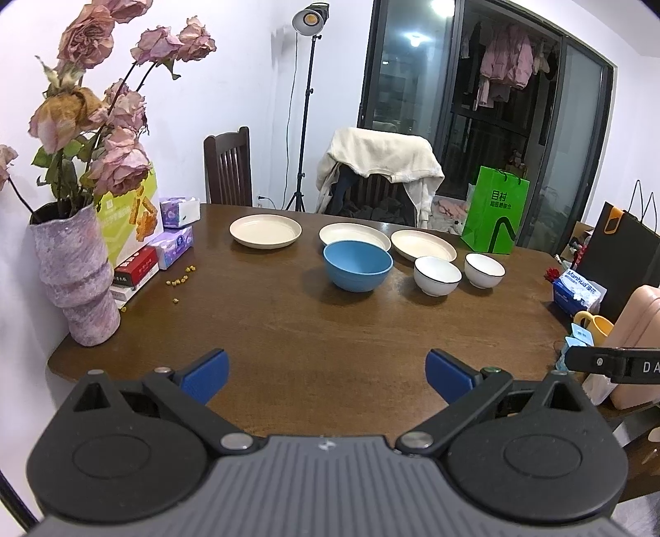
In camera coordinates, the spot at (476, 316) has a depth of 64 cm.
Between the spot at (350, 513) and the spot at (338, 36), the nearer to the camera turns out to be the spot at (350, 513).
Compared with the spot at (376, 348), the spot at (384, 32) is farther from the lens by 119 cm.
The estimated depth of the spot at (251, 301) from the camera is 60 cm.
The estimated distance from the spot at (384, 32) to the spot at (476, 316) is 217 cm.
In camera coordinates, the spot at (433, 203) has a depth of 365 cm.
